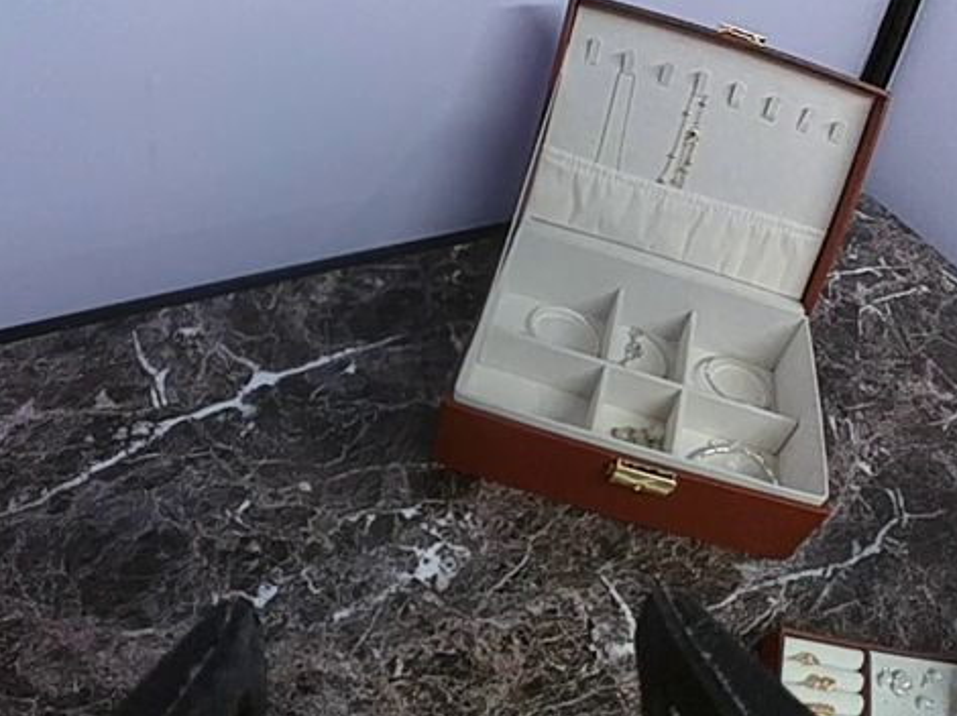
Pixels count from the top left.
Which direction, right or left, would you tug the lid to get it nearer the middle of the image?
left

Would telling the robot to swing its gripper leftward in the camera frame send it away from it or toward it, with respect to the lid?
away from it

